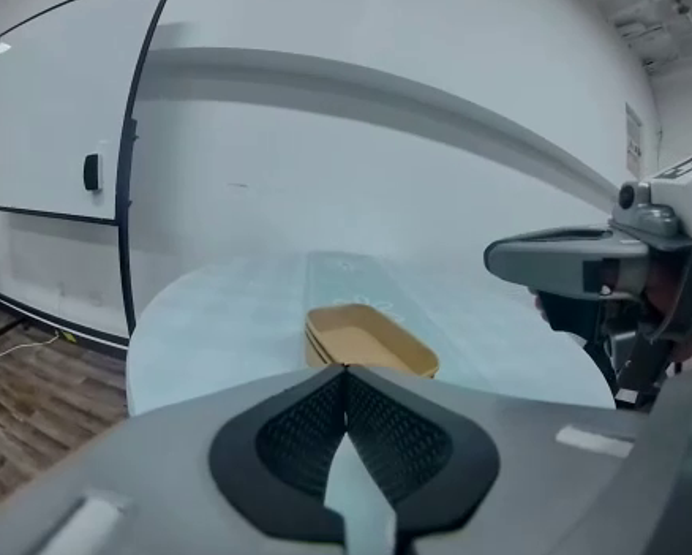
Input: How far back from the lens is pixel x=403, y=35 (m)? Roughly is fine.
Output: 0.65 metres
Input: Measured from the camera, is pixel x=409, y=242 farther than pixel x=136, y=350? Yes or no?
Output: Yes
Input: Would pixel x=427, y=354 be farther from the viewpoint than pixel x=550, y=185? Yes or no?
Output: No
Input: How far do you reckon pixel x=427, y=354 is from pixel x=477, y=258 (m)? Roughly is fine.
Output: 1.10 metres
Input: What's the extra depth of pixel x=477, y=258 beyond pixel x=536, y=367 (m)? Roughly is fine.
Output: 0.81 metres
